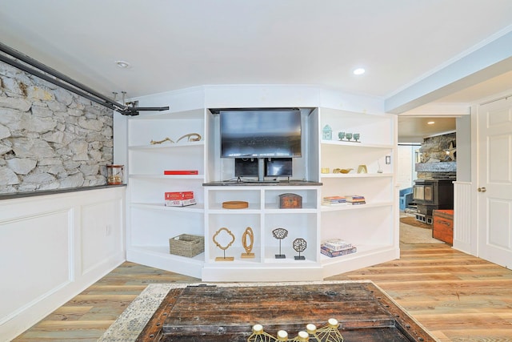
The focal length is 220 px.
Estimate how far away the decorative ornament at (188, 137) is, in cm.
304.9
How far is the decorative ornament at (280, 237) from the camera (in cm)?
275.2
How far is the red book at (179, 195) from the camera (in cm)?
298.0
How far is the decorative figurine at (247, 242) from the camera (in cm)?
278.7
